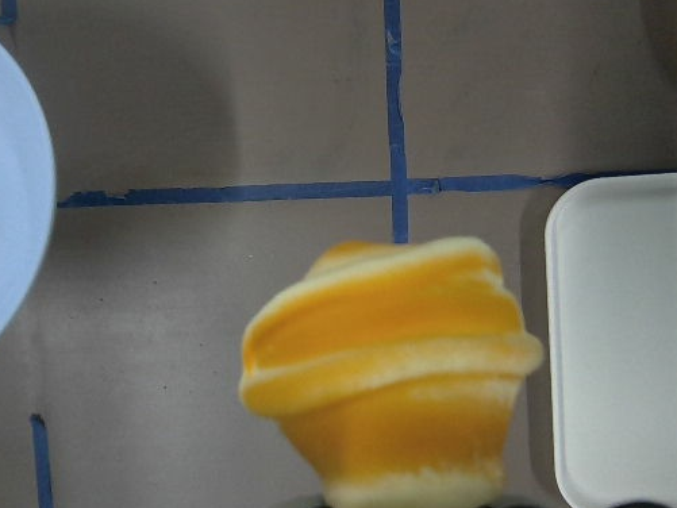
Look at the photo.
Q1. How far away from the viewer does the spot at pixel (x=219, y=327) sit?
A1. About 0.414 m

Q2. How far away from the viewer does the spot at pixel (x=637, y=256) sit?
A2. About 0.398 m

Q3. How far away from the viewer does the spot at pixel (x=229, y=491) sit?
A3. About 0.426 m

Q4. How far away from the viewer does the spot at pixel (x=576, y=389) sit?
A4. About 0.409 m

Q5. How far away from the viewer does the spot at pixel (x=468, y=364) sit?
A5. About 0.110 m

